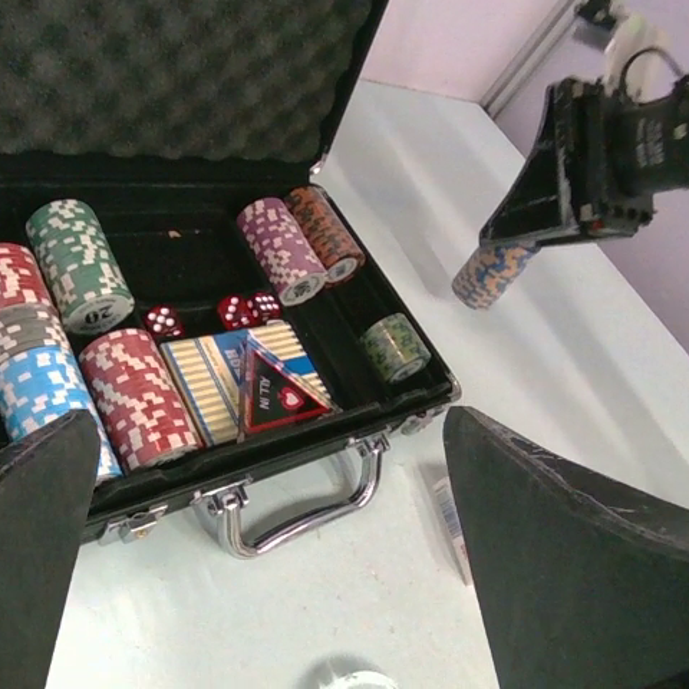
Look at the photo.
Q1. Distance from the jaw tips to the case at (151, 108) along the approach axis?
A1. About 10.9 in

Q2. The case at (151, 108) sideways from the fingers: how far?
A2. Left 2.9 in

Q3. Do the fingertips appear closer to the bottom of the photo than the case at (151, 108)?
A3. Yes

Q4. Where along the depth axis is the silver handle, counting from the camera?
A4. About 11.8 in

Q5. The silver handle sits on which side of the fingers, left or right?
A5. Left

